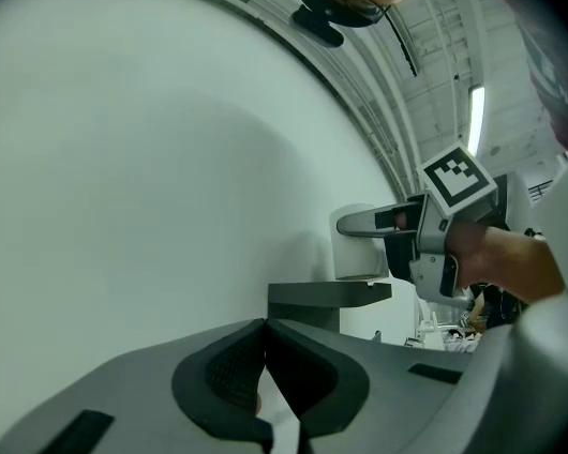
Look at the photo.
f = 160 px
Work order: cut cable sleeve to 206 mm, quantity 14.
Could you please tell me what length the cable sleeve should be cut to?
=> 206 mm
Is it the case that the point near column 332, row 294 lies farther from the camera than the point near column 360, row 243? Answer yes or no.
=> No
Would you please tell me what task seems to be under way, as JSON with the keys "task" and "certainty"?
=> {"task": "handling a whitish object at a plain white surface with hand-held grippers", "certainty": "medium"}
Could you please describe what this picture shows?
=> A wide-angle, tilted view from a gripper shows its dark fingers near a large plain white surface, with a hand-held device bearing a black-and-white square marker at the right and an industrial-looking ceiling beyond.
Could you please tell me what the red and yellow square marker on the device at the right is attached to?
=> The marker is black and white; it's on a hand-held gripper.
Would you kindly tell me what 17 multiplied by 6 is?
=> 17 multiplied by 6 is 102.
